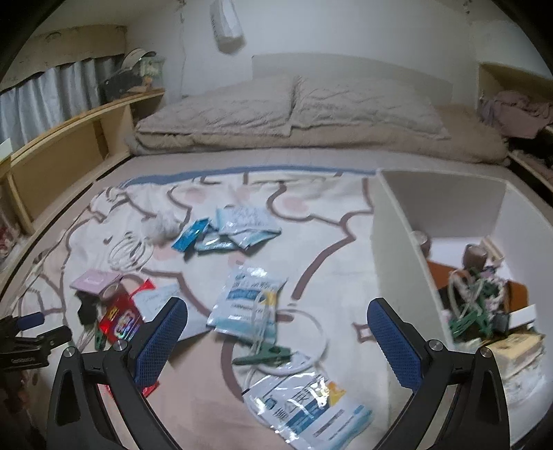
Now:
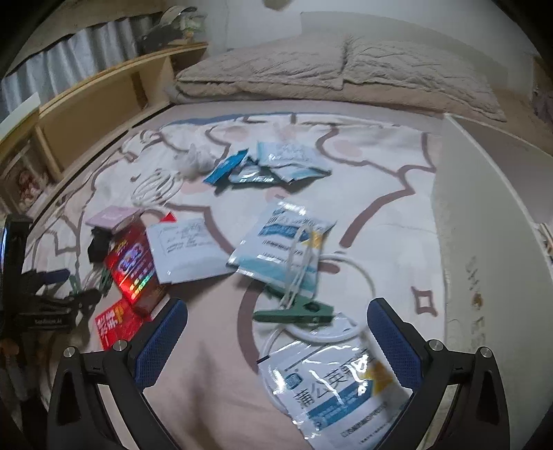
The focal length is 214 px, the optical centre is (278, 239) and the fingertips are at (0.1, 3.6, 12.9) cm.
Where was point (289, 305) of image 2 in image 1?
[257, 350]
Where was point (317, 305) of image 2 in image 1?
[278, 348]
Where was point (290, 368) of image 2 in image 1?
[266, 395]
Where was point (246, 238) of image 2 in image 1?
[218, 302]
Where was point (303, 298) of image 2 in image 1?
[267, 344]
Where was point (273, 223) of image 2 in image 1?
[237, 287]
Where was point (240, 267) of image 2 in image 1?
[217, 327]
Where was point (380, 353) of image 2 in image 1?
[332, 375]
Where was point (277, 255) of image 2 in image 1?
[243, 315]
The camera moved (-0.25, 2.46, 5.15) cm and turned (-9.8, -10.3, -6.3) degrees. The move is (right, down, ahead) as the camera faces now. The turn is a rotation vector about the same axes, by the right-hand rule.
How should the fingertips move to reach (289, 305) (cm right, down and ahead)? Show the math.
Same point in image 1: (257, 350)
Lens distortion: too large to triangulate
Estimated depth ≈ 13.6 cm
Right of the camera = (x − centre x) × depth / focal length = (289 − 278) × 13.6 / 214 = 0.7 cm
Down from the camera = (y − centre y) × depth / focal length = (305 − 239) × 13.6 / 214 = 4.2 cm
From the fingertips = (right, down, depth) − fingertips = (0.7, 4.2, 13.6) − (0.1, 3.6, 12.9) = (0.6, 0.6, 0.7) cm
Between the fingers? yes
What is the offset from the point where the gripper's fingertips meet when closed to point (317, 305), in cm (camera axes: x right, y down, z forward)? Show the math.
Same point in image 1: (278, 348)
Lens distortion: too large to triangulate
Estimated depth ≈ 13.6 cm
Right of the camera ≈ 2.6 cm
Down from the camera ≈ 4.4 cm
From the fingertips = (right, down, depth) − fingertips = (2.6, 4.4, 13.6) − (0.1, 3.6, 12.9) = (2.5, 0.8, 0.7) cm
Between the fingers? maybe
